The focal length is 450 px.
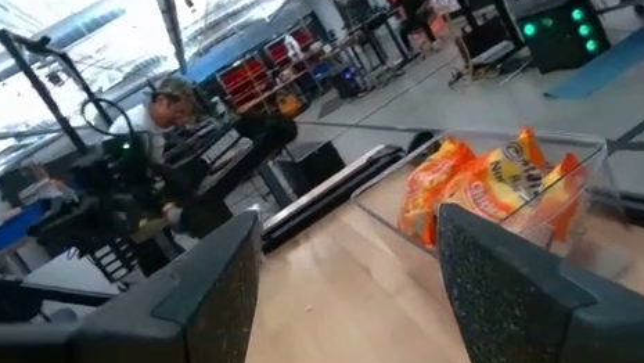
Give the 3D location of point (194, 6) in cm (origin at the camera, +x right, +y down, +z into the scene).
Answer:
(-126.6, -174.2, 428.5)

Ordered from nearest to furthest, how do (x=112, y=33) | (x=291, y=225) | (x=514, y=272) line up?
1. (x=514, y=272)
2. (x=291, y=225)
3. (x=112, y=33)

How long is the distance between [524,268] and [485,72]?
13.657 ft

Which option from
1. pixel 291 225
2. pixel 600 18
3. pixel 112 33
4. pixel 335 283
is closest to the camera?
pixel 335 283

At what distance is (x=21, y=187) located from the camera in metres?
3.440

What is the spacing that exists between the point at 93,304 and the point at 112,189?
0.762 ft

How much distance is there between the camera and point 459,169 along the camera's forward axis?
43.5cm

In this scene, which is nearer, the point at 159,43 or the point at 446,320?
the point at 446,320

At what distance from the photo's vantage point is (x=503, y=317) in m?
0.080

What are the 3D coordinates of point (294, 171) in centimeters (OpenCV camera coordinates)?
(-16.4, -6.4, 260.9)

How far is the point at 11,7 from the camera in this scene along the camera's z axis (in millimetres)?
3232

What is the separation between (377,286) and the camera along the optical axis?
0.523m

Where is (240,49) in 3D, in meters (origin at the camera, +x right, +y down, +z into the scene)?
(-0.848, -1.372, 4.525)

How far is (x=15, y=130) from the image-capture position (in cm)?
381.5

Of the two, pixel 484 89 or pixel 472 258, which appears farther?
pixel 484 89

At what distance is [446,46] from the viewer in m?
4.773

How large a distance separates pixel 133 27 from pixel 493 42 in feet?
10.824

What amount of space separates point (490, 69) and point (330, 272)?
11.946 feet

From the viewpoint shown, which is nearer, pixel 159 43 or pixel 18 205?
pixel 18 205

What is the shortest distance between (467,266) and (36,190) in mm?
4080

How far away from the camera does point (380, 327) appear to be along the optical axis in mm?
454

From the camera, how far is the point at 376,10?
4.655m
